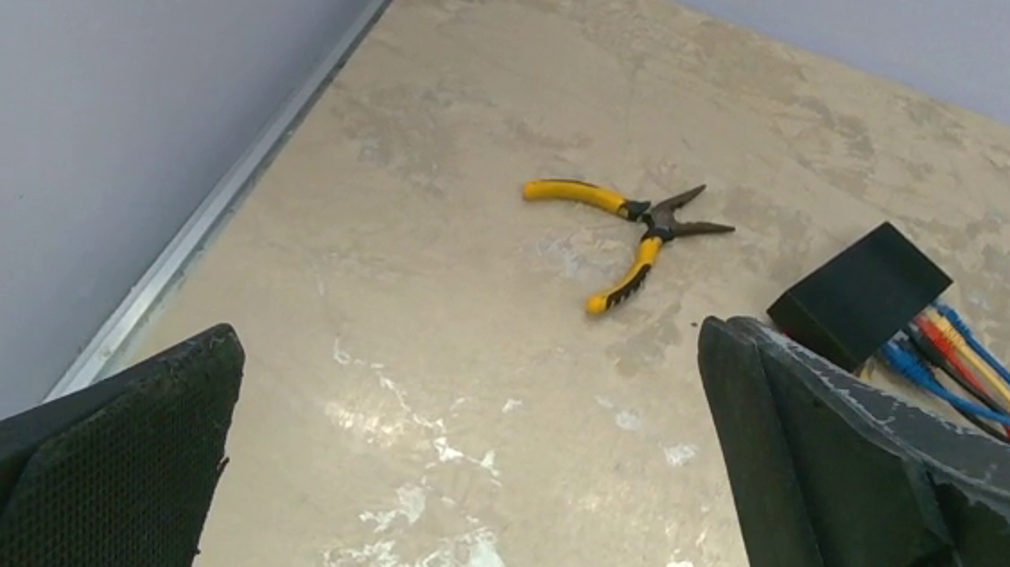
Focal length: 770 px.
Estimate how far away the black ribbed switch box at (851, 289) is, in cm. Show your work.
Actual size: about 6.4 cm
Endpoints: (828, 262), (892, 337)
Size in pixels = sqrt((892 - 828)^2 + (337 - 262)^2) = 99 px
Depth = focal length * actual size / size in pixels = 770 * 6.4 / 99 = 49.8 cm
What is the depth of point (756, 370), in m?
0.130
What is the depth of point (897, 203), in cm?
64.7
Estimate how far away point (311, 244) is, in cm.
51.0
